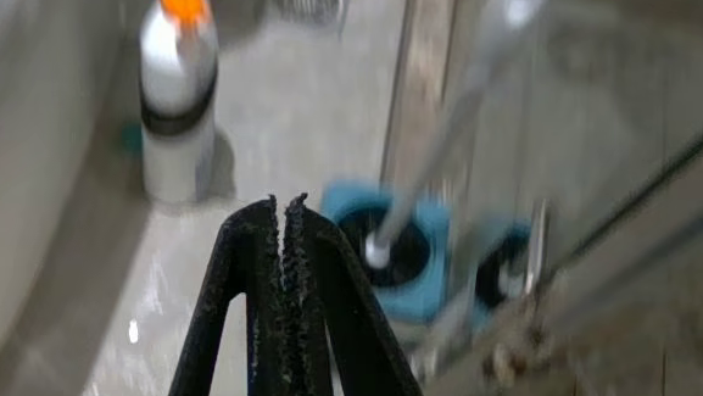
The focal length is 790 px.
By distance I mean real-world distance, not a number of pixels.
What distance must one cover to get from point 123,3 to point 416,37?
0.307m

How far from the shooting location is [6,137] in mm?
520

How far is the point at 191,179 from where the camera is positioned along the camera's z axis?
69.9 cm

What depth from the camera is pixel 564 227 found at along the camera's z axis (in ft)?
1.338

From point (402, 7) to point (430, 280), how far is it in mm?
431

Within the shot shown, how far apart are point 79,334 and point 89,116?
211mm

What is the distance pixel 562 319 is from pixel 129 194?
463mm

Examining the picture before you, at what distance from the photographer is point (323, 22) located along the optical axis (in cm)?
87.8

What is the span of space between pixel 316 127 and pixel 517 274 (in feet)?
1.355

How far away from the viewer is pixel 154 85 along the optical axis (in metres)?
0.579

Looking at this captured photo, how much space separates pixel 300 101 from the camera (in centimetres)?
82.6

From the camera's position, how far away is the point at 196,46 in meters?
0.551

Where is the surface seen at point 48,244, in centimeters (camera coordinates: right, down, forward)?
(-28.1, 4.1, 68.7)

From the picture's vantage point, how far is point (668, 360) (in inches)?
29.39

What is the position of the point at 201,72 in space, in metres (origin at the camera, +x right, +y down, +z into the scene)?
(-0.113, -0.092, 0.576)

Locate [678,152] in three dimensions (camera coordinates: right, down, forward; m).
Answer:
(0.116, -0.015, 0.318)

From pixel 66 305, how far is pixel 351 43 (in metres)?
0.416

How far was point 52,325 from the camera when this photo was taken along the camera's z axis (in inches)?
25.79
